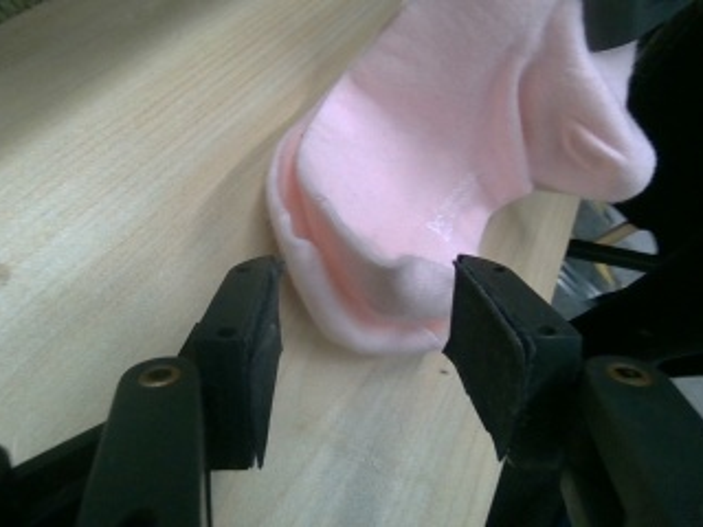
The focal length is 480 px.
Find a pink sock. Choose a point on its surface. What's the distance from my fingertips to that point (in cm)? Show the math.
Where the fingertips would meet: at (362, 295), depth ~ 11.4 cm
Pink sock: at (471, 115), depth ~ 15.3 cm
Ahead = object depth - fingertip depth = 15.3 - 11.4 = 3.9 cm
Right of the fingertips ~ 3.9 cm
Down from the fingertips ~ -5.5 cm
Total distance = sqrt(ahead**2 + right**2 + down**2) = sqrt(3.9**2 + 3.9**2 + (-5.5)**2) = 7.8 cm
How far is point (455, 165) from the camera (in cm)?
15.8
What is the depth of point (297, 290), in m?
0.14
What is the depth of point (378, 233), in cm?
13.8
